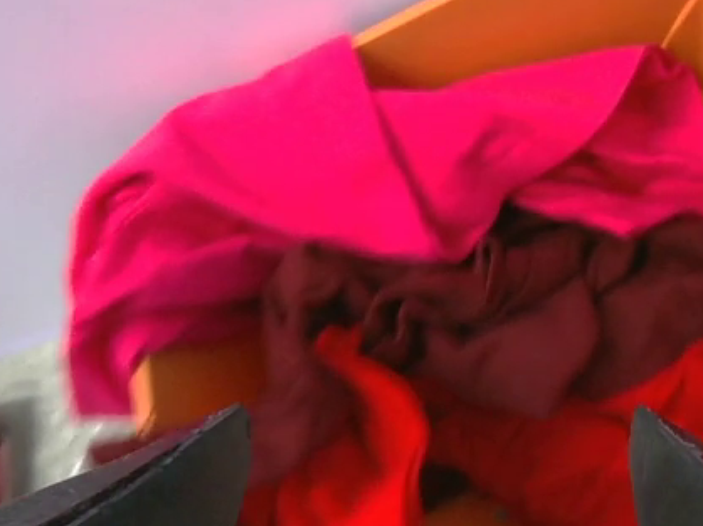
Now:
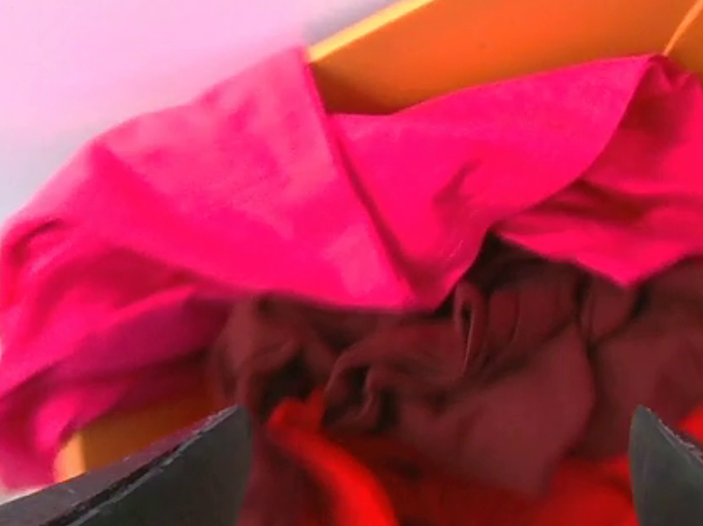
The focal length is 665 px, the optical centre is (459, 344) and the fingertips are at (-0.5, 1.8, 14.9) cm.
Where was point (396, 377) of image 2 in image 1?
[425, 309]
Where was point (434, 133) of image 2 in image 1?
[461, 108]
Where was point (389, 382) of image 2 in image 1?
[419, 313]
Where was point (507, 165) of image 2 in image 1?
[523, 134]
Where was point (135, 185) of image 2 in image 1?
[206, 148]
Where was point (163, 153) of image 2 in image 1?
[231, 123]
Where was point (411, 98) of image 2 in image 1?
[441, 79]
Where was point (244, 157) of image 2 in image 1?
[299, 126]
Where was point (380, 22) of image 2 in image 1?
[416, 14]
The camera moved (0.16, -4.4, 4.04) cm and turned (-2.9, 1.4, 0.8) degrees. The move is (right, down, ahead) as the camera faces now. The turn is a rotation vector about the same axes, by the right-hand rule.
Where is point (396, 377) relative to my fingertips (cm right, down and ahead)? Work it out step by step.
Match in image 1: (425, 309)
Lens distortion: small
With the camera's turn undone = (425, 309) rotated by (2.9, -1.4, -0.8) degrees = (408, 276)
Disparity in y = 276 - 377 = -101 px
Pixels from centre = 276 - 344 = -68 px
Depth = (focal length * move down - pixels from centre * move ahead) / disparity = (665 * (-4.4) - (-68) * 4.04) / (-101) = (-2926 - (-274.72)) / (-101) = -2651.28 / (-101) = 26.3 cm
Right of the camera = (x - centre x) * depth / focal length = (396 - 459) * 26.3 / 665 = -2.5 cm
Down from the camera = (y - centre y) * depth / focal length = (377 - 344) * 26.3 / 665 = 1.3 cm
Offset = (right, down, depth) - fingertips = (-2.5, 1.3, 26.3) - (-0.5, 1.8, 14.9) = (-2.0, -0.5, 11.4) cm
If I closed now, would that point be between the fingertips? no
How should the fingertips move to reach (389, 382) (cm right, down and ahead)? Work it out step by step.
Match in image 1: (419, 313)
Lens distortion: small
With the camera's turn undone = (419, 313) rotated by (2.9, -1.4, -0.8) degrees = (402, 280)
Disparity in y = 280 - 382 = -102 px
Pixels from centre = 280 - 344 = -64 px
Depth = (focal length * move down - pixels from centre * move ahead) / disparity = (665 * (-4.4) - (-64) * 4.04) / (-102) = (-2926 - (-258.56)) / (-102) = -2667.44 / (-102) = 26.2 cm
Right of the camera = (x - centre x) * depth / focal length = (389 - 459) * 26.2 / 665 = -2.8 cm
Down from the camera = (y - centre y) * depth / focal length = (382 - 344) * 26.2 / 665 = 1.5 cm
Offset = (right, down, depth) - fingertips = (-2.8, 1.5, 26.2) - (-0.5, 1.8, 14.9) = (-2.3, -0.3, 11.3) cm
If I closed now, would that point be between the fingertips? no
